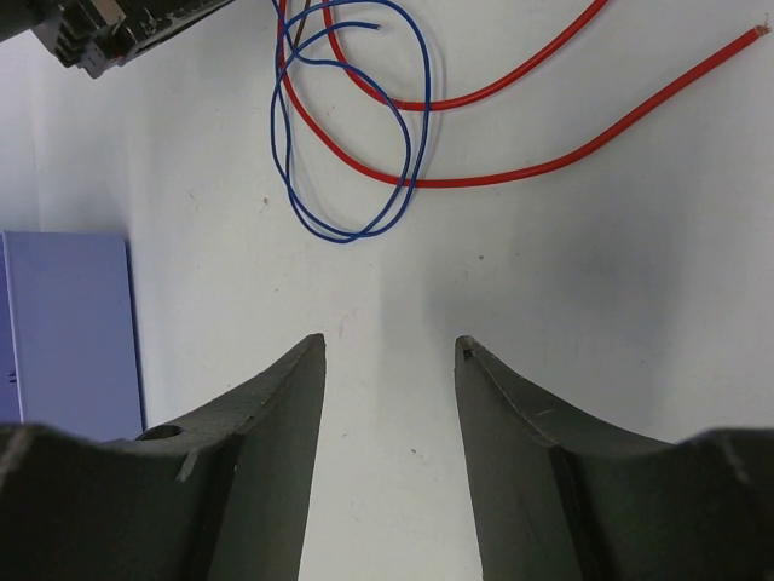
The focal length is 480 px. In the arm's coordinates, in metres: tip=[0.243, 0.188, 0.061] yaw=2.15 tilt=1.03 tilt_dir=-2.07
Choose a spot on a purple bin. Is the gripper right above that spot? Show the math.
Purple bin: at (68, 360)
Where the gripper would land: (461, 333)
Error right in the image ≈ -0.261 m
Error up in the image ≈ -0.030 m
Image right, in the arm's axes = (cos(yaw), sin(yaw)) = (cos(2.15), sin(2.15)) = (-0.547, 0.837)
Image up, in the arm's axes = (-sin(yaw), cos(yaw)) = (-0.837, -0.547)
Move = error right · image right + error up · image up = -0.261 · (-0.547, 0.837) + (-0.030) · (-0.837, -0.547) = (0.168, -0.202) m
Goal = tip + move = (0.243, 0.188) + (0.168, -0.202) = (0.411, -0.014) m
Length of the move = √(0.168² + (-0.202)²) = 0.263 m
Lined up (within 0.02 m)? 0.263 ≥ 0.02, so no
